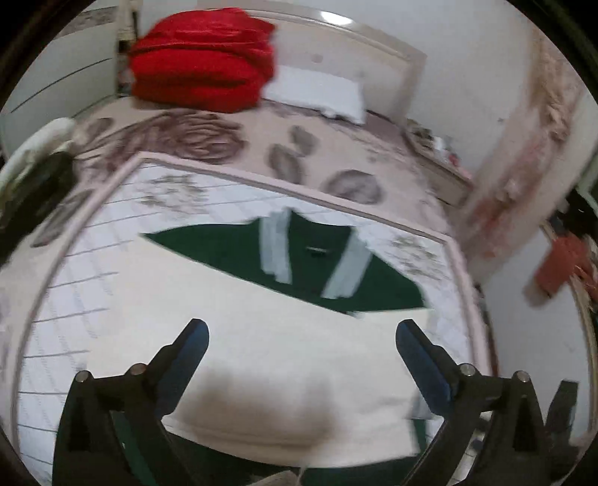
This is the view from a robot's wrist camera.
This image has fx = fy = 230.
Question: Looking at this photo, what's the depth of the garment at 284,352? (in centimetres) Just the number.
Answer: 27.2

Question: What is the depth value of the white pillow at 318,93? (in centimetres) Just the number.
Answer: 91.2

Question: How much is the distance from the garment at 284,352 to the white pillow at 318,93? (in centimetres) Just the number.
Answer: 106.5

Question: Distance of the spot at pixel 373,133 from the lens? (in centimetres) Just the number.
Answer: 93.0

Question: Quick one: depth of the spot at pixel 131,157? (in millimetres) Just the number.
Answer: 438

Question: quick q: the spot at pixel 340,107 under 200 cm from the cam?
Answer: yes

